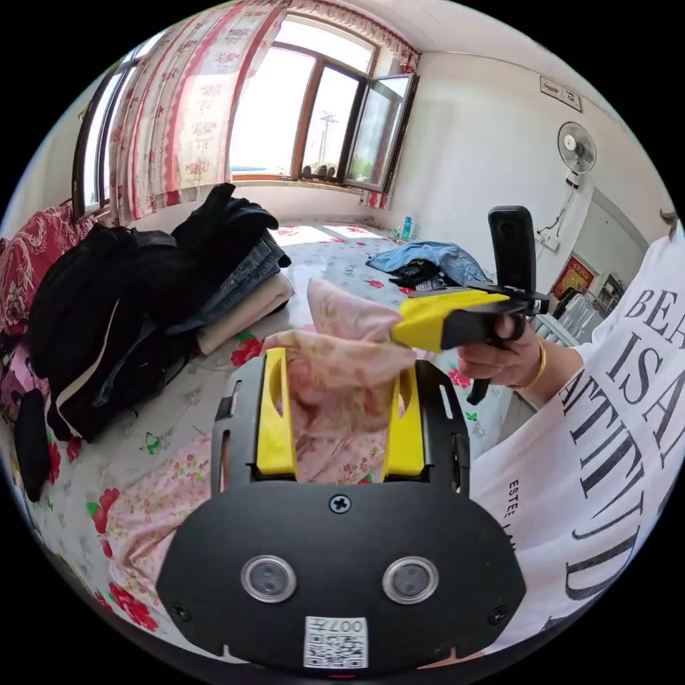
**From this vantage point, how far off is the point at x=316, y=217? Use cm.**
Depth: 163.7 centimetres.

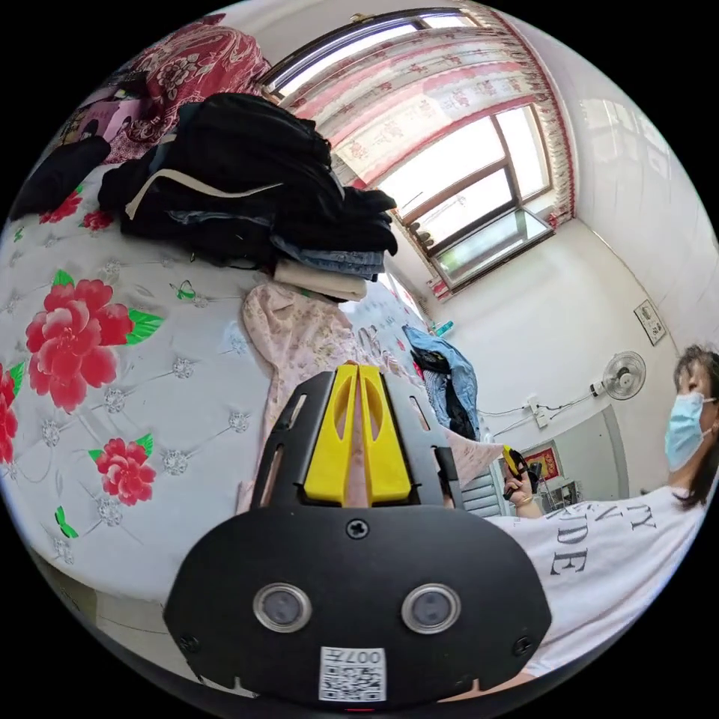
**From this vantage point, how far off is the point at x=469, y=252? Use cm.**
Depth: 203.9 centimetres.

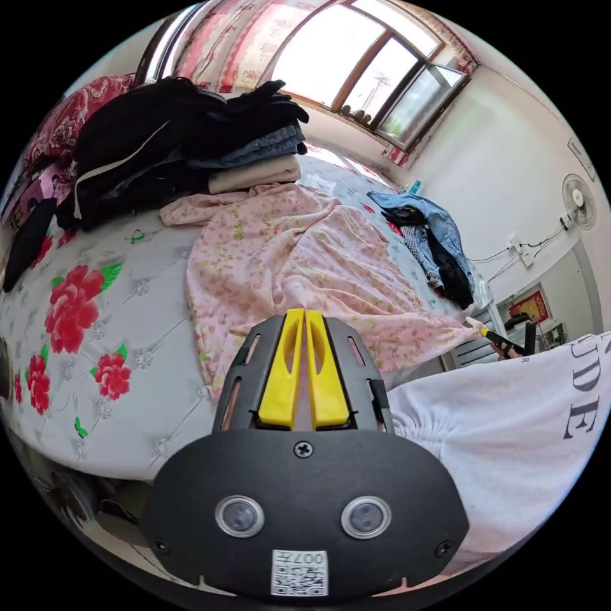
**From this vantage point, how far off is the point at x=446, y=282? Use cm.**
Depth: 65.4 centimetres.

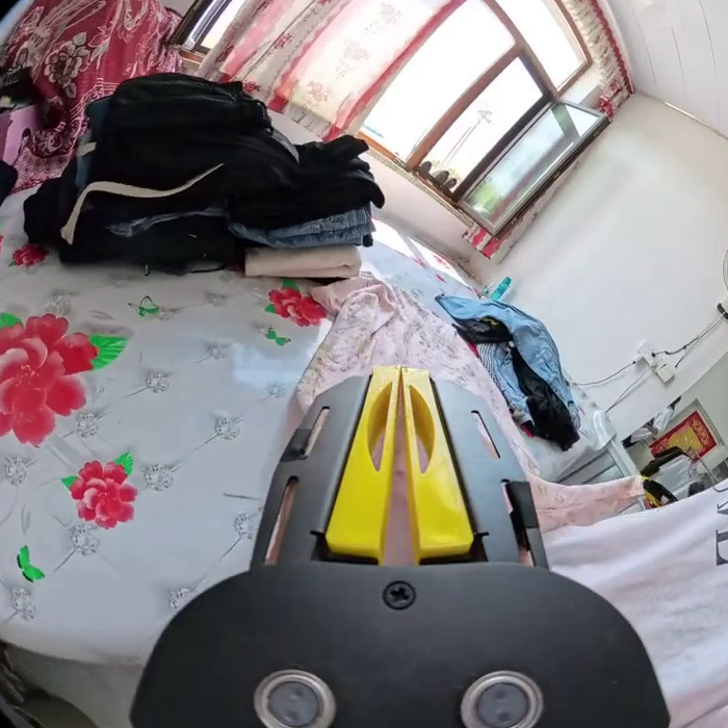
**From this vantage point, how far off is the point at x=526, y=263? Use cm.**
Depth: 203.7 centimetres.

